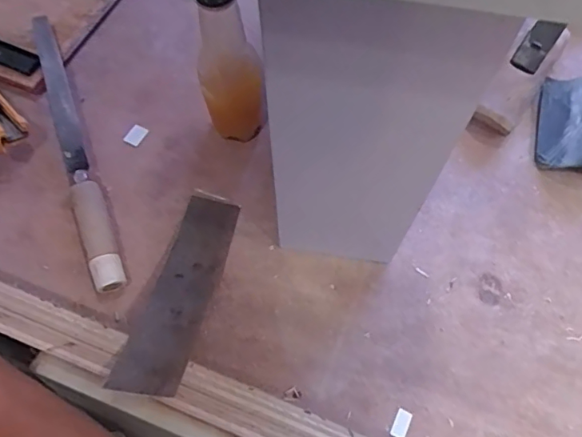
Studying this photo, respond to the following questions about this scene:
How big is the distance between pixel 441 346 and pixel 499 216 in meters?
0.150

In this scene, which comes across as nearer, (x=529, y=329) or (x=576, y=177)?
(x=529, y=329)

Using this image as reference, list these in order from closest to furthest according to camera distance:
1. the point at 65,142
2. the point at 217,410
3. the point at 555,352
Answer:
the point at 217,410 → the point at 555,352 → the point at 65,142

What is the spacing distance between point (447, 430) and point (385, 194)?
217 millimetres

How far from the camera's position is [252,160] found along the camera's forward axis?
52.0cm

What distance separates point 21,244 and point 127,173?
117 mm

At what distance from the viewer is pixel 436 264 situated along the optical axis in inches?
18.32

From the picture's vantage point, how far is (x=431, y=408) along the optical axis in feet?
1.355

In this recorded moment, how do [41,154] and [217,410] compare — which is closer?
[217,410]

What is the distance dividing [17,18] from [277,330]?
0.475m

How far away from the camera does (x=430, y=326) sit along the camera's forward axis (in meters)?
0.442

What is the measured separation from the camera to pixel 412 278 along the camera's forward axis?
460mm

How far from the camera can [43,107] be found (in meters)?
0.544

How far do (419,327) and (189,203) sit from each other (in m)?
0.252

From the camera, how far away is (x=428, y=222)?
0.484 meters

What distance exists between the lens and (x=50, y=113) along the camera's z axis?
53.6 centimetres

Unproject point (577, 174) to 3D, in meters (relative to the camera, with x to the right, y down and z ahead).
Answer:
(0.307, -0.047, 0.505)

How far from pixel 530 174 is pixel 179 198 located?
37.0 cm

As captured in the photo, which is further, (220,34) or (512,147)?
(512,147)

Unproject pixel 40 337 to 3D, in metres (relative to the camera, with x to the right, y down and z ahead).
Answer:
(-0.197, 0.094, 0.400)

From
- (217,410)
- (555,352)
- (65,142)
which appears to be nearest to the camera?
(217,410)

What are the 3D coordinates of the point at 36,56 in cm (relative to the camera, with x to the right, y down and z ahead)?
(-27.4, -17.5, 54.8)

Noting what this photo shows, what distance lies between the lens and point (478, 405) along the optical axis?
1.355 feet
